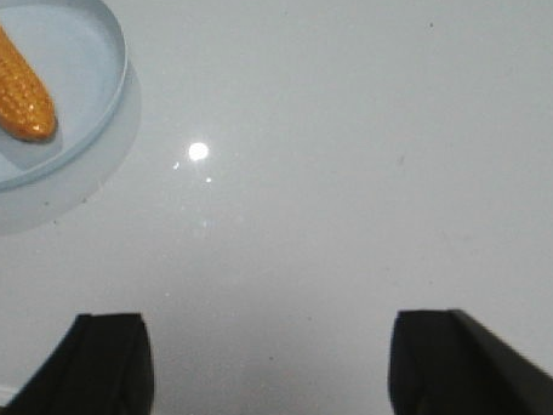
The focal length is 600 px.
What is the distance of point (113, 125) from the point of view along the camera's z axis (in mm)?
397

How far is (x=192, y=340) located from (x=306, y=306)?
2.61 inches

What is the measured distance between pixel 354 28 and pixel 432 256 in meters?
0.180

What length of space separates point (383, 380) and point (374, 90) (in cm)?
19.1

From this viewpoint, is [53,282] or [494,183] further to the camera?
[494,183]

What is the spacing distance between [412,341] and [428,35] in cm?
36.4

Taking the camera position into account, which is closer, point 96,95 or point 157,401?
point 157,401

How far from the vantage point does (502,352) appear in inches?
3.70

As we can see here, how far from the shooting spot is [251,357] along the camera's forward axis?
0.327 meters

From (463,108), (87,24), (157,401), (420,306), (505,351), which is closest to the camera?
(505,351)

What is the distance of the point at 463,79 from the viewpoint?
408 millimetres

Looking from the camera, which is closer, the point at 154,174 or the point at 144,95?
the point at 154,174

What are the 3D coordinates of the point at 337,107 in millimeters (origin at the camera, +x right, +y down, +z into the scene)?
(41, -67, 400)

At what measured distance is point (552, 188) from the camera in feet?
1.213

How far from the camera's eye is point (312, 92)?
406mm

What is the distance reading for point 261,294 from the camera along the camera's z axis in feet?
1.123

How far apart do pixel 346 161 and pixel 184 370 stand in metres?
0.160

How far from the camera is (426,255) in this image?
352 mm

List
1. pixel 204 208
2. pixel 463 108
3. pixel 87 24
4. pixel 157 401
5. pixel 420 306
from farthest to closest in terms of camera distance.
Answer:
1. pixel 87 24
2. pixel 463 108
3. pixel 204 208
4. pixel 420 306
5. pixel 157 401

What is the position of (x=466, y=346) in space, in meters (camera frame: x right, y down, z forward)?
(0.031, 0.023, 0.100)

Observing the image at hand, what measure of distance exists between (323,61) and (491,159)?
5.15 inches

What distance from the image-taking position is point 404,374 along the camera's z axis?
0.341 ft

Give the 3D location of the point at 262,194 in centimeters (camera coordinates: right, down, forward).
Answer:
(-0.9, -0.8, 37.1)
